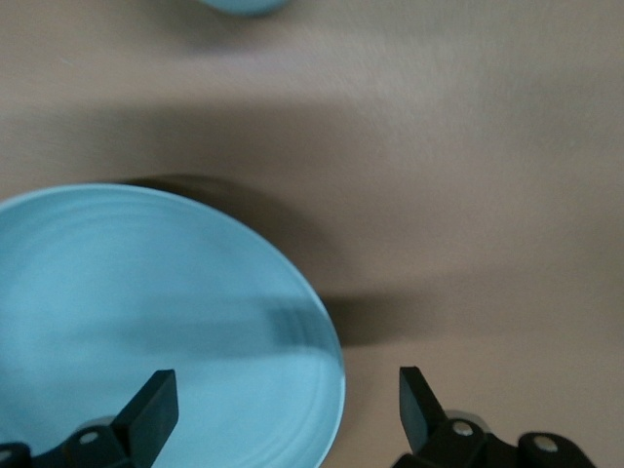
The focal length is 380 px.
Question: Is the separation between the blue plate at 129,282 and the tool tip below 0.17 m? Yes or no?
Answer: Yes

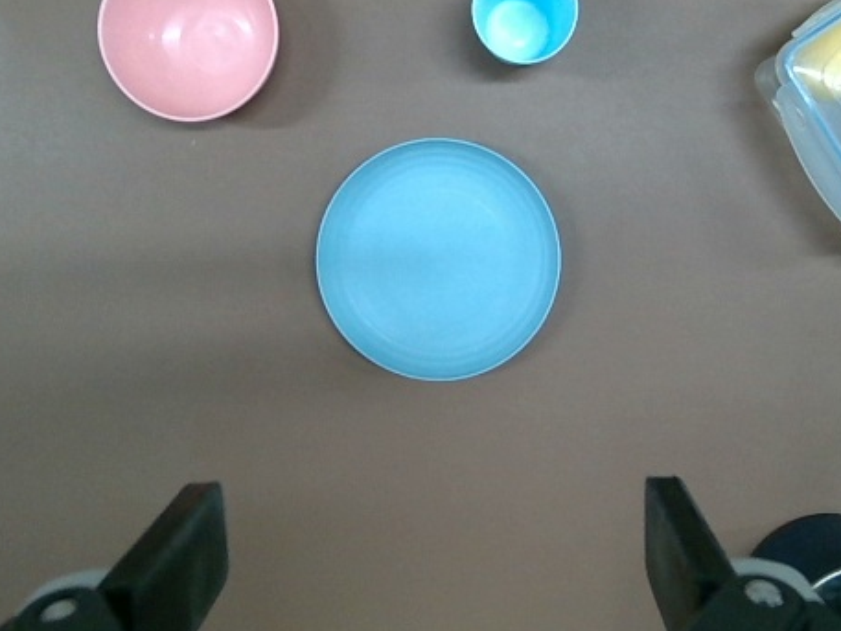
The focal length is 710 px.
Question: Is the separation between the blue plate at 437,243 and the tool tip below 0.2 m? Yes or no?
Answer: No

